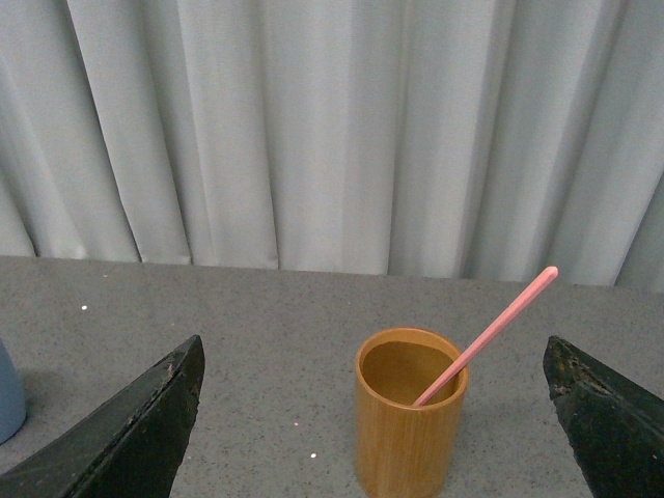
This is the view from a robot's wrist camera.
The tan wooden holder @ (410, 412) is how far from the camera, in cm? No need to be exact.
28 centimetres
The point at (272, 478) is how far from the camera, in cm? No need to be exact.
36 centimetres
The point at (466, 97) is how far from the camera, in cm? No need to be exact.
51 centimetres
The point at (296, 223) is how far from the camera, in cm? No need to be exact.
63 centimetres
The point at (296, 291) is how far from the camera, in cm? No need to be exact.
60 centimetres
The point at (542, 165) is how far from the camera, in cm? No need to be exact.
56 centimetres
